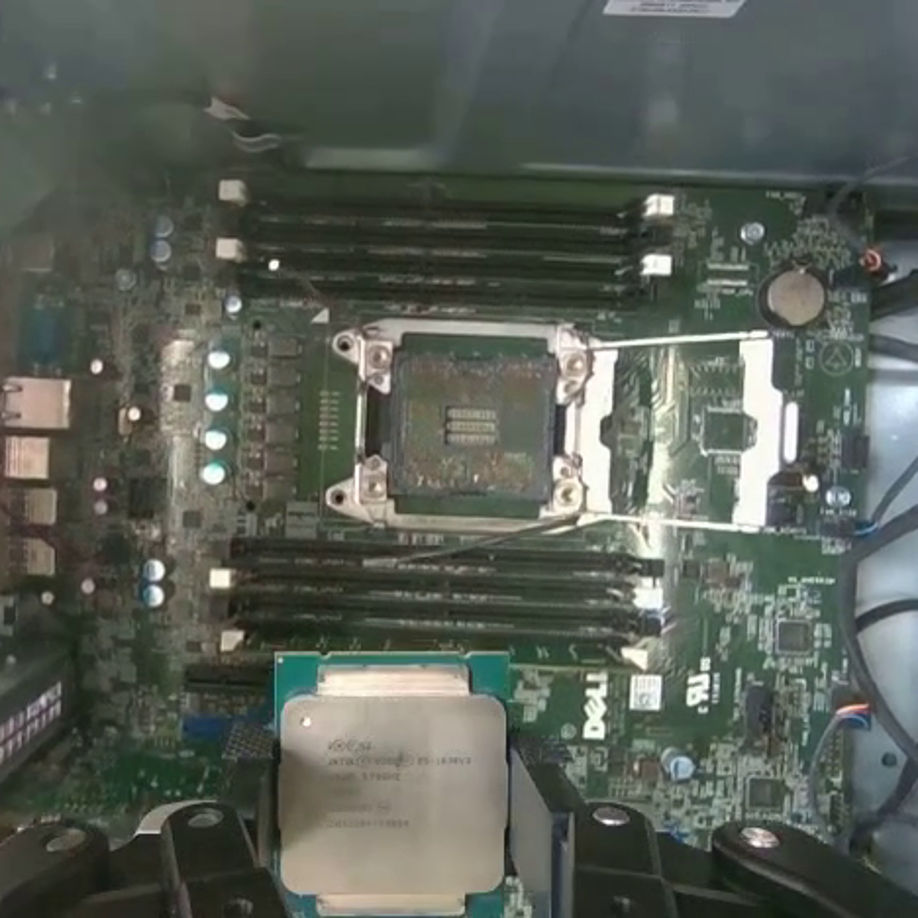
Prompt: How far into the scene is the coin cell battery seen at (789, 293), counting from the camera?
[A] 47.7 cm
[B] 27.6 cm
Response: [B] 27.6 cm

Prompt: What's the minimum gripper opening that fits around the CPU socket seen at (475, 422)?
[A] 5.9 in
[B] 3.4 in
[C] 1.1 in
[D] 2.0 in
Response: [B] 3.4 in

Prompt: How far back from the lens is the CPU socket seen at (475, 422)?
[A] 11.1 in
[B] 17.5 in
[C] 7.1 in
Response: [A] 11.1 in

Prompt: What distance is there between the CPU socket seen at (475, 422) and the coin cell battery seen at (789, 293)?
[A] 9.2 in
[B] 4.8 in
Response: [B] 4.8 in

